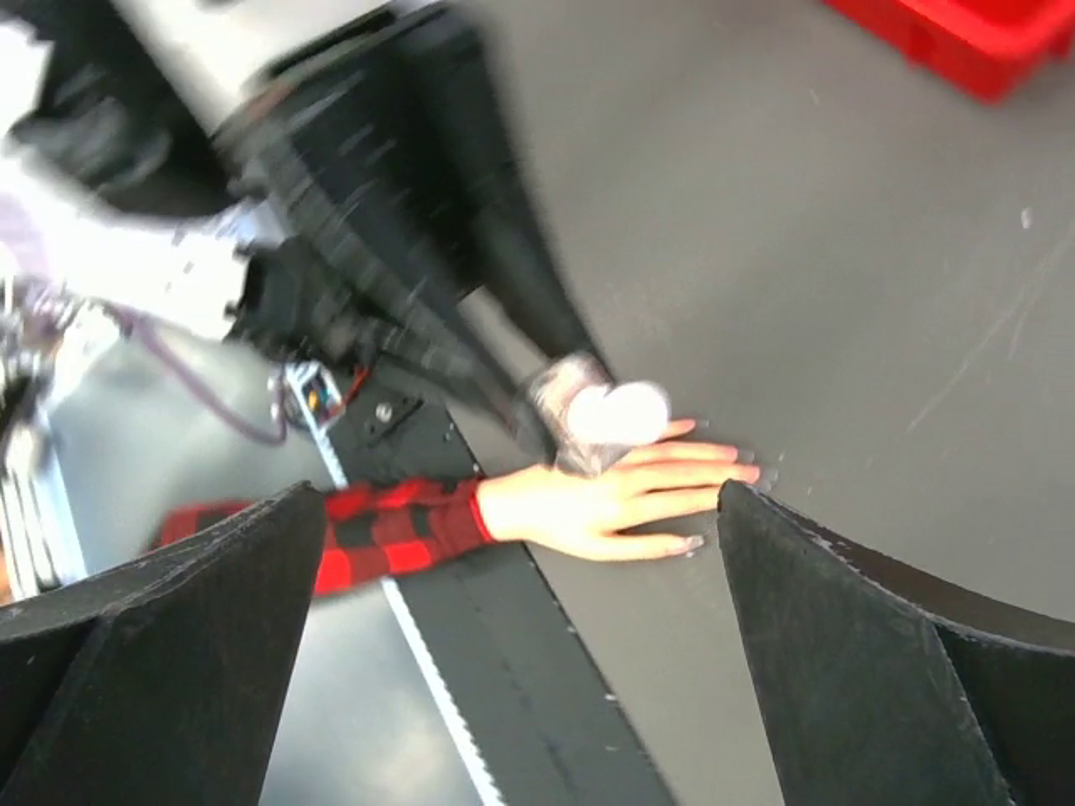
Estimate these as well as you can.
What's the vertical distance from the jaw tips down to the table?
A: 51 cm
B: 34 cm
B: 34 cm
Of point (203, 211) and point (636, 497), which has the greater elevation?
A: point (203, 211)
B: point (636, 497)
A: point (203, 211)
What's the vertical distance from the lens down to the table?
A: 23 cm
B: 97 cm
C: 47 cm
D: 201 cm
C: 47 cm
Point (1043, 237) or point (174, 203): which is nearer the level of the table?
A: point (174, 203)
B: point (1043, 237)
B: point (1043, 237)
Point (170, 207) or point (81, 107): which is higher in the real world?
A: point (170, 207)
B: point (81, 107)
B: point (81, 107)
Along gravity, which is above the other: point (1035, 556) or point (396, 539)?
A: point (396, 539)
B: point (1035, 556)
A: point (396, 539)
